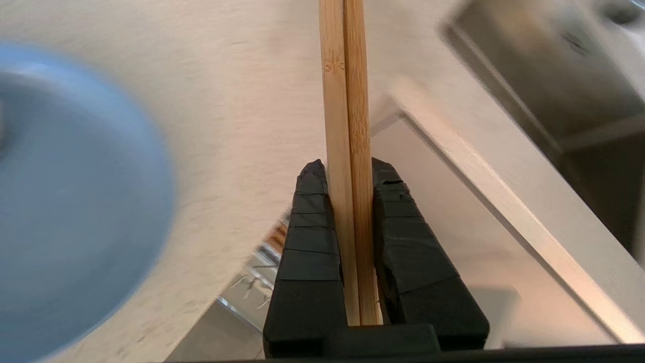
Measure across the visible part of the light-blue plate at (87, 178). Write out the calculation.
True size ≈ 17.6 cm
Edge pixels: (87, 69), (87, 333)
Size in pixels = 333 − 69 = 264 px
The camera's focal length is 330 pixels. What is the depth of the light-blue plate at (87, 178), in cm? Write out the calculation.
Depth = focal length × true size / size in pixels = 330 × 17.6 / 264 = 22.0 cm
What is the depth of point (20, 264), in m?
0.205
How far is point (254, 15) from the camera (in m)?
0.321
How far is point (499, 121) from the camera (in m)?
0.441
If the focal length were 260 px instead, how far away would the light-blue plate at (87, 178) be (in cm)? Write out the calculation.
Depth = focal length × true size / size in pixels = 260 × 17.6 / 264 = 17.3 cm
